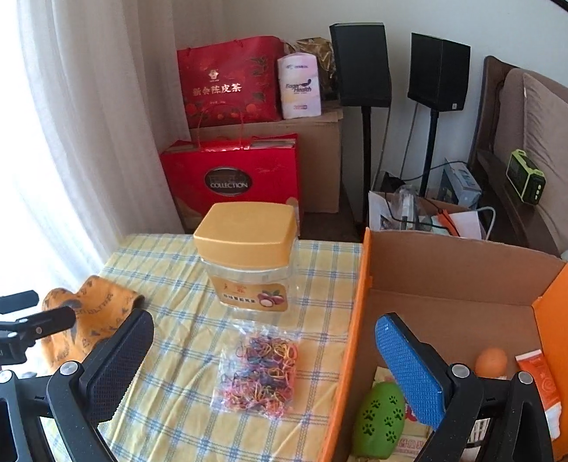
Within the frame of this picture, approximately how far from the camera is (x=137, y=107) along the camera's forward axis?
1.359 feet

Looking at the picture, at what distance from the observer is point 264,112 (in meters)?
0.58

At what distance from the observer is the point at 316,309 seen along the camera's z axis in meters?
0.31

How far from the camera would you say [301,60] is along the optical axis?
1.778 ft

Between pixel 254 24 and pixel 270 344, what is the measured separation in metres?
0.98

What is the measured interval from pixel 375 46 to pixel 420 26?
360mm

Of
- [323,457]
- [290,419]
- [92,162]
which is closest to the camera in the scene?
[323,457]

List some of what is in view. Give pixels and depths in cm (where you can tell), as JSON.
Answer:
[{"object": "orange ball", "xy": [490, 361]}, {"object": "sofa", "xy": [556, 171]}, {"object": "yellow lid", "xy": [248, 258], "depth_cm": 23.2}, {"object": "orange cardboard box", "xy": [353, 355], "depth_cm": 16.7}, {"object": "tube", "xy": [544, 379]}]

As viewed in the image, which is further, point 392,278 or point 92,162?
point 92,162

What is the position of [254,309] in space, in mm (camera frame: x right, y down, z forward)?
(-32, 85, 283)

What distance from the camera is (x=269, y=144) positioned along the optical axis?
0.55m

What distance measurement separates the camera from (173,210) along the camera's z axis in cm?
57.2

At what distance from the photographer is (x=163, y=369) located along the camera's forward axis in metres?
0.25

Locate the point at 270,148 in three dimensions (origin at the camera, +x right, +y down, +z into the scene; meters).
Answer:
(-0.027, -0.171, 0.541)

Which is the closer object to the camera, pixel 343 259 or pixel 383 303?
pixel 383 303

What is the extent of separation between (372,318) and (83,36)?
61.5 cm

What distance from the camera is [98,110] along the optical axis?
0.36m

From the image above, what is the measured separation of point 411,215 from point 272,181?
343 millimetres
